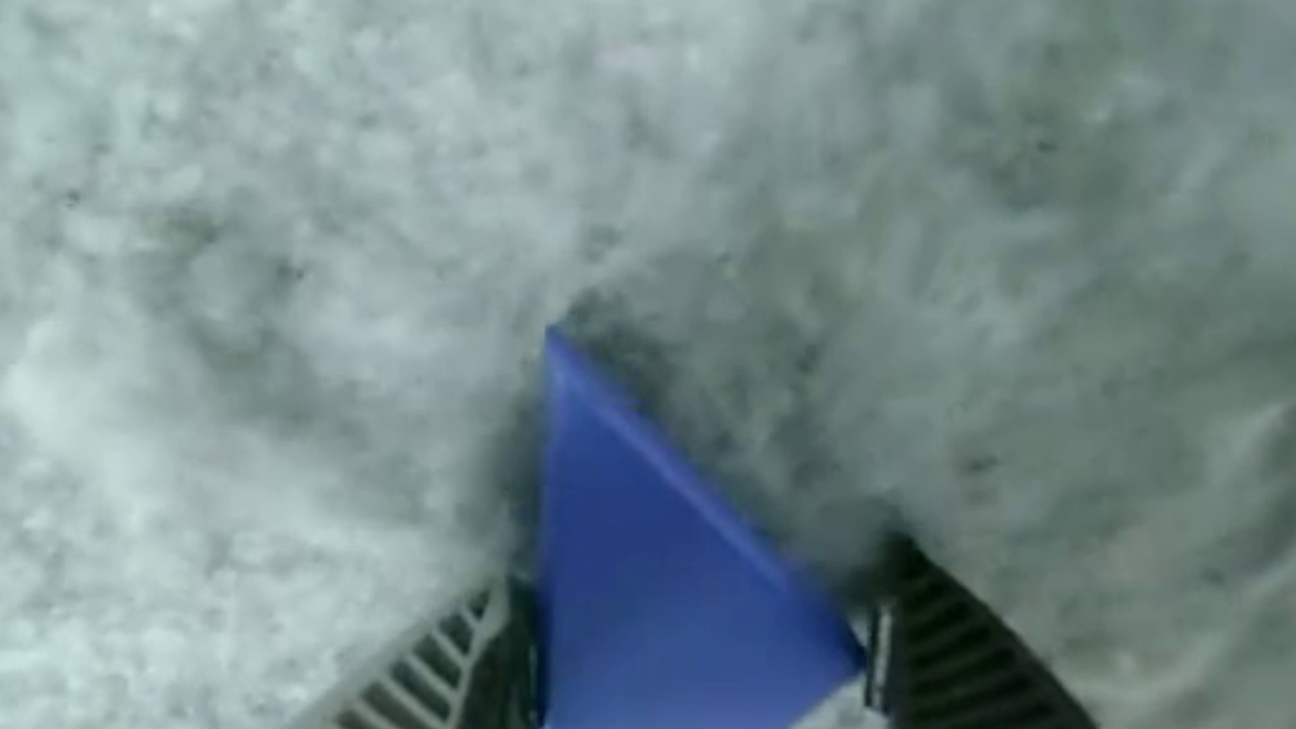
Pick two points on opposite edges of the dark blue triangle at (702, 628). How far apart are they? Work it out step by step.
Physical size ≈ 3.3 cm
Edge pixels: (542, 625), (853, 632)
Apparent size = √((853 - 542)² + (632 - 625)²) = 311 px
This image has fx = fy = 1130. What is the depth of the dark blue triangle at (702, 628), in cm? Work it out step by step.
Depth = focal length · physical size / apparent size = 1130 · 3.3 / 311 = 12.0 cm
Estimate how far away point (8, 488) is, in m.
0.11
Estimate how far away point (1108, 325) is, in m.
0.11
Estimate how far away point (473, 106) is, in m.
0.10
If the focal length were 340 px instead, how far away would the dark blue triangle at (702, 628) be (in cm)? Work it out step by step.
Depth = focal length · physical size / apparent size = 340 · 3.3 / 311 = 3.6 cm
